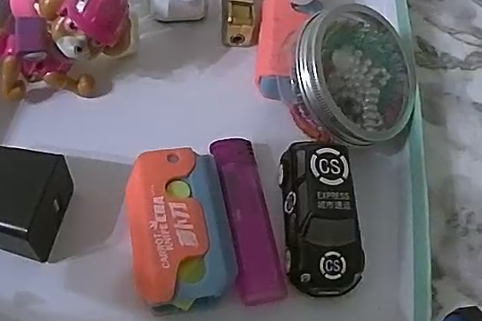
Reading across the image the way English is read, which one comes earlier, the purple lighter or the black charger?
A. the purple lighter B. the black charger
B.
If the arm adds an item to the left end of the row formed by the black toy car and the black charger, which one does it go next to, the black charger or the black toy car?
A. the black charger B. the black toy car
A.
